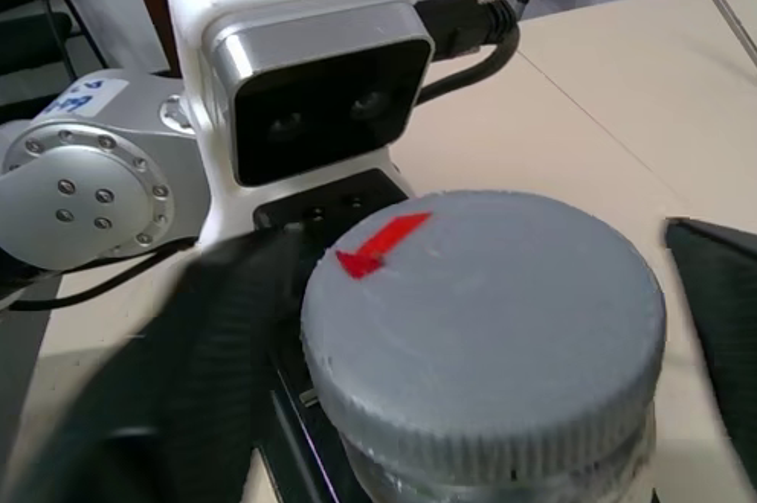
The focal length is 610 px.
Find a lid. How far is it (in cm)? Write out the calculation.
Location: (484, 316)
Edge pixels: (304, 338), (663, 338)
Apparent size = 663 − 304 = 359 px
Actual size ≈ 4.3 cm
Distance from the camera = focal length × actual size / apparent size = 610 × 4.3 / 359 = 7.3 cm
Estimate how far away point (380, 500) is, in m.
0.076
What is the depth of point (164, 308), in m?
0.070
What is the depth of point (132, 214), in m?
0.199
